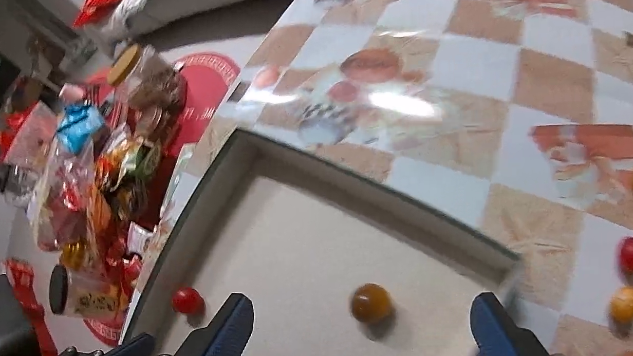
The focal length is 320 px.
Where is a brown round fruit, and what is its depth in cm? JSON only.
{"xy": [369, 300], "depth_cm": 16.2}
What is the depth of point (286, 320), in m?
0.19
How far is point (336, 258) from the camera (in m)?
0.20
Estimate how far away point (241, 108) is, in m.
0.27
